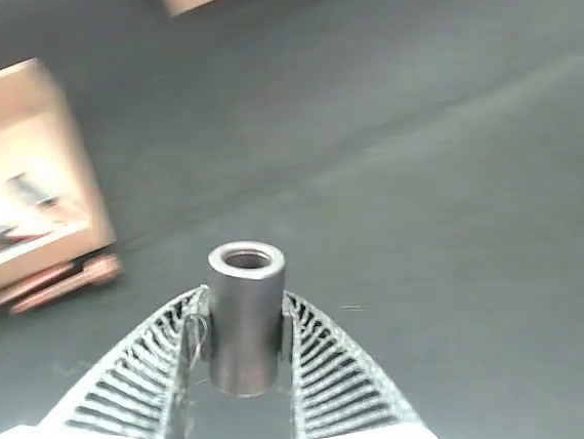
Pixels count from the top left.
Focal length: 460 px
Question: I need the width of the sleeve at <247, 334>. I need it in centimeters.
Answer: approx. 1.9 cm

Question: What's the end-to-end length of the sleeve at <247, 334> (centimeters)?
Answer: approx. 4.3 cm

